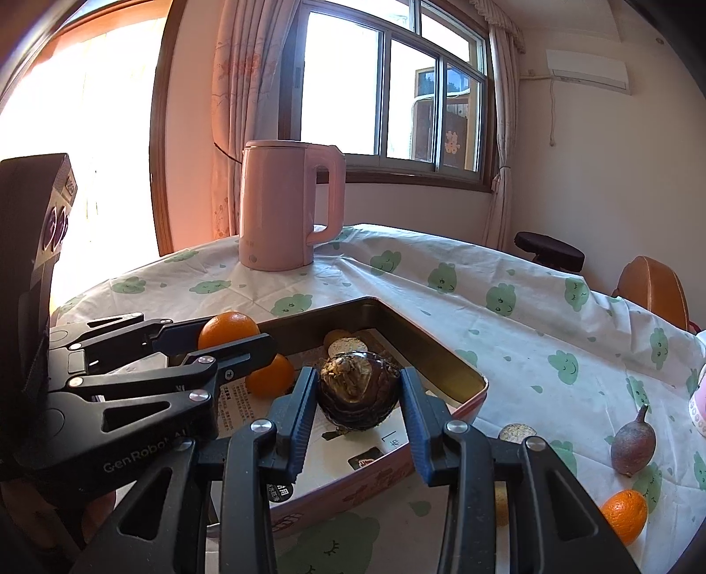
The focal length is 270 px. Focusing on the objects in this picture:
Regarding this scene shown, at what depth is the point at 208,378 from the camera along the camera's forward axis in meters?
0.092

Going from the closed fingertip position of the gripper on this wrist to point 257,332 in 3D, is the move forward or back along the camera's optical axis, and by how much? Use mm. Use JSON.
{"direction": "forward", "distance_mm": 24}

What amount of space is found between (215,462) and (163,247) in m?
1.136

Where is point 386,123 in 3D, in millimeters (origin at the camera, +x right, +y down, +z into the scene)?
(173, -1014, 1270)

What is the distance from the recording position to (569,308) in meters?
0.290

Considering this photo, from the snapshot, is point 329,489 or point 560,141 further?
point 560,141

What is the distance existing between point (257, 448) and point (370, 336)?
21.1 centimetres

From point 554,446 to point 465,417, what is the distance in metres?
0.098

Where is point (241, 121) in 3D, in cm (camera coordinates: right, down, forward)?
(-41.7, -66.4, 75.6)

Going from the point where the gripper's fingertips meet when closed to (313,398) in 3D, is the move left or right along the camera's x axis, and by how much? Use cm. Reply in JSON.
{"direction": "left", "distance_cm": 1.8}

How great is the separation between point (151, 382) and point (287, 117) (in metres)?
1.216

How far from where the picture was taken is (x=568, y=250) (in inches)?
59.77

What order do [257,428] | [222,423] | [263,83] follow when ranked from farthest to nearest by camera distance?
[263,83] > [222,423] > [257,428]

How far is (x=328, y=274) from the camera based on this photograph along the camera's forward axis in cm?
41.8

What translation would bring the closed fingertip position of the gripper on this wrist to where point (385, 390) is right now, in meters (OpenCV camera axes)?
(0.011, -0.001, -0.022)

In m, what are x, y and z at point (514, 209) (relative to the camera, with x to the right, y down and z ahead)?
(1.435, -0.863, 2.046)

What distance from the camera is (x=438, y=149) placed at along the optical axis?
62.03 inches

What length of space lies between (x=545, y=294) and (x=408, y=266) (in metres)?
0.215

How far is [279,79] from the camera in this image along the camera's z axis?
2.655ft

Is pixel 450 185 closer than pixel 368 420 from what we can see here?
No

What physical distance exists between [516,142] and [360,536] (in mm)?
2597

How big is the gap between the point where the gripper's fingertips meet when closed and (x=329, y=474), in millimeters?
76

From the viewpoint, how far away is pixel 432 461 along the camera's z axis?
0.067 metres

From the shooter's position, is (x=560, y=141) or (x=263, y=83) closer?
(x=263, y=83)

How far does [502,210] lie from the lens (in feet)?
6.359

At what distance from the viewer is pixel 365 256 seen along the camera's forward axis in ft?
1.461

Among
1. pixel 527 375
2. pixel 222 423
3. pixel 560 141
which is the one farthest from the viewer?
pixel 560 141
